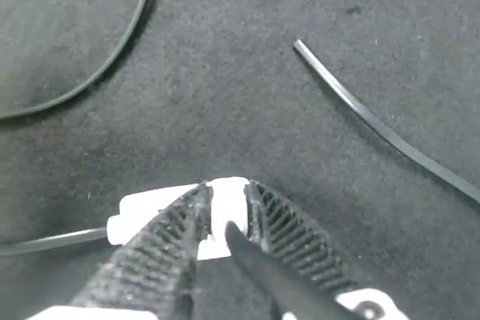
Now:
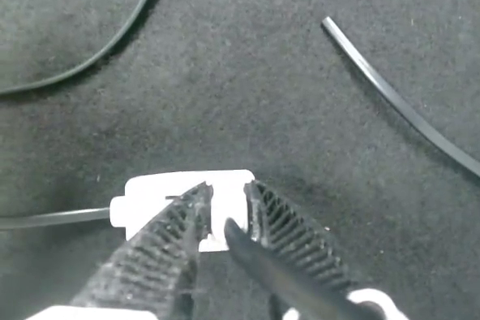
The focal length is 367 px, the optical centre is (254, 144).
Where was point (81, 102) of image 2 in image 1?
[73, 125]
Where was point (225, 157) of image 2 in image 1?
[208, 171]
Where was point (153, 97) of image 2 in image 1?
[140, 118]
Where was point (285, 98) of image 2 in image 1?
[262, 115]
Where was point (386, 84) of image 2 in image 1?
[355, 100]
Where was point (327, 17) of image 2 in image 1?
[299, 40]
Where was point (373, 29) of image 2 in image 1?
[340, 50]
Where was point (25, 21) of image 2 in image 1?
[21, 53]
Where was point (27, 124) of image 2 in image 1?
[23, 148]
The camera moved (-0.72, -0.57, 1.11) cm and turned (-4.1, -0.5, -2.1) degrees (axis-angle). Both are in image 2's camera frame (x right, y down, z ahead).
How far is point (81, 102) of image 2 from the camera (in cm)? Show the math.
In image 1: (73, 125)
Lens distortion: small
Corrected for the turn = (73, 125) rotated by (4.1, 0.5, 2.1) degrees = (77, 92)
Parallax in y = 92 - 102 = -10 px
Pixels from centre = 92 - 144 = -52 px
Depth = (focal length * move down - pixels from centre * move ahead) / parallax = (367 * (-0.57) - (-52) * 1.11) / (-10) = (-209.19 - (-57.72)) / (-10) = -151.47 / (-10) = 15.1 cm
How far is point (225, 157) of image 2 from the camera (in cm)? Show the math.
In image 1: (208, 171)
Lens distortion: small
Corrected for the turn = (208, 171) rotated by (4.1, 0.5, 2.1) degrees = (211, 143)
Parallax in x = 211 - 225 = -14 px
Pixels from centre = 211 - 254 = -43 px
Depth = (focal length * move right - pixels from centre * move ahead) / parallax = (367 * (-0.72) - (-43) * 1.11) / (-14) = (-264.24 - (-47.73)) / (-14) = -216.51 / (-14) = 15.5 cm
